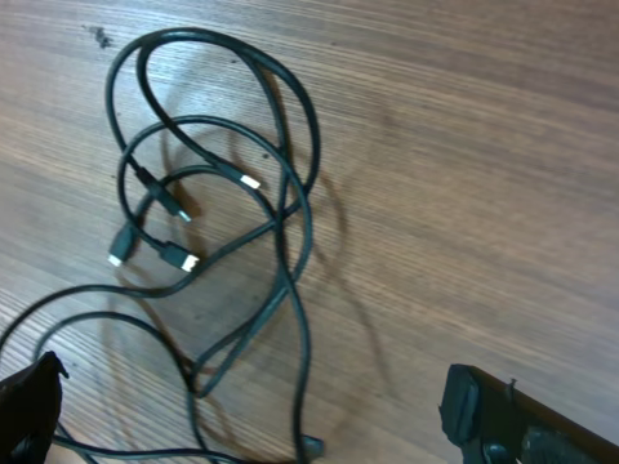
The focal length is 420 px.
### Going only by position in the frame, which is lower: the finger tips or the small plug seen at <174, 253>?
The finger tips are lower in the frame.

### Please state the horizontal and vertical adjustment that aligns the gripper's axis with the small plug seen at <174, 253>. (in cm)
Move the gripper 6.4 cm left and 7.5 cm down.

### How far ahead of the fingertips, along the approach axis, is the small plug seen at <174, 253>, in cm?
20.8 cm.

